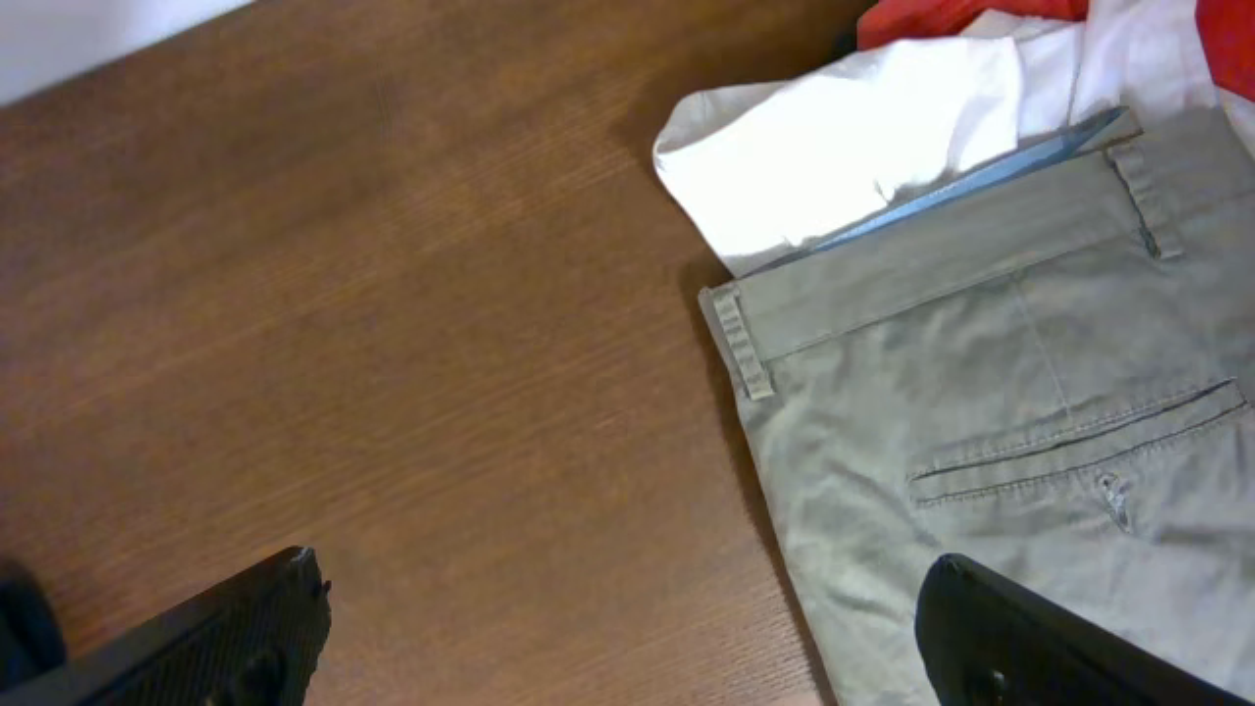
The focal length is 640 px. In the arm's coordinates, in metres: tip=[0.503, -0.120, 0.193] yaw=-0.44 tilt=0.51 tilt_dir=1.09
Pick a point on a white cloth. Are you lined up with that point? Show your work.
White cloth: pixel (791, 155)
Going straight down, the gripper lands at: (613, 462)
Gap right in the picture: about 0.074 m
Gap up in the picture: about 0.132 m
Picture right, in the arm's axes = (cos(yaw), sin(yaw)) = (cos(-0.44), sin(-0.44)) = (0.905, -0.426)
Picture up, in the arm's axes = (-sin(yaw), cos(yaw)) = (0.426, 0.905)
Move = gap right * picture right + gap up * picture up = 0.074 * (0.905, -0.426) + 0.132 * (0.426, 0.905) = (0.123, 0.088) m
Goal = tip + move = (0.503, -0.120) + (0.123, 0.088) = (0.626, -0.032) m
Length of the move = sqrt(0.123^2 + 0.088^2) = 0.151 m
Lined up (within 0.02 m)? 0.151 >= 0.02, so no
